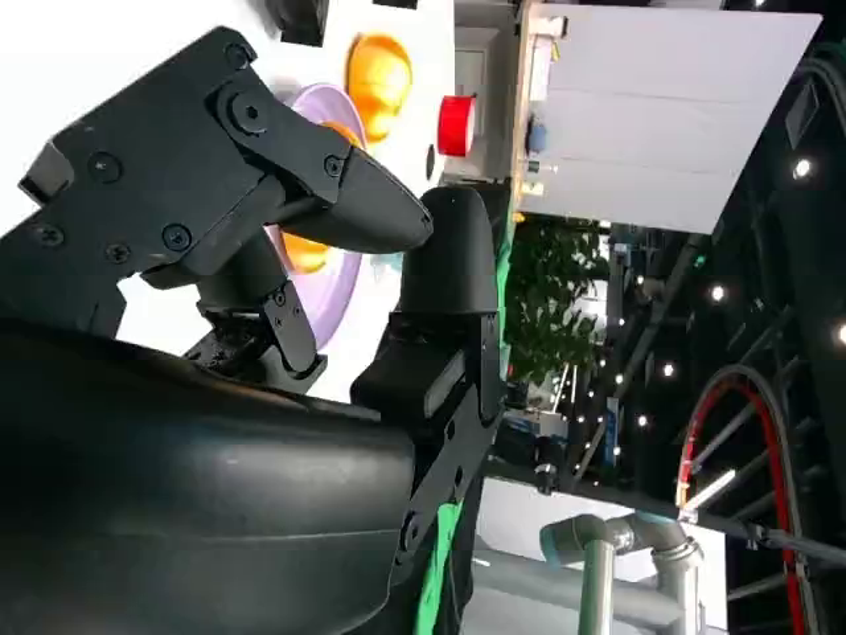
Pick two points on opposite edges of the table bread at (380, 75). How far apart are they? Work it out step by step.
Actual size ≈ 9.0 cm
Edges: (380, 33), (380, 142)
Size in the image = 142 − 33 = 109 px
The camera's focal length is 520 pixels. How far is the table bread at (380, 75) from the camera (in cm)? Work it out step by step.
Depth = focal length × actual size / size in the image = 520 × 9.0 / 109 = 42.9 cm
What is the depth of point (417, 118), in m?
0.697
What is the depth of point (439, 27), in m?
0.732
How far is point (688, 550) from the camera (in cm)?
161.2
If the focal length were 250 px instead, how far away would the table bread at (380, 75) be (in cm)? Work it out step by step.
Depth = focal length × actual size / size in the image = 250 × 9.0 / 109 = 20.6 cm
